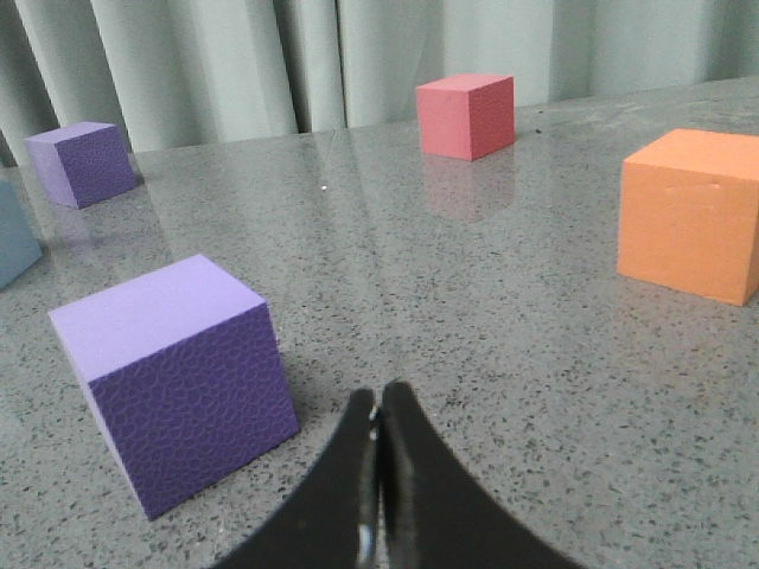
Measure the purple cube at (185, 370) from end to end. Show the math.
Actual size ≈ 8.4 cm
Edge pixels: (141, 276), (233, 472)
Apparent size = √((233 − 141)² + (472 − 276)²) = 217 px
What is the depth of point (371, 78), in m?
0.652
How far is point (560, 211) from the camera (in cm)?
39.0
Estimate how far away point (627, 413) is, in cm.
21.9
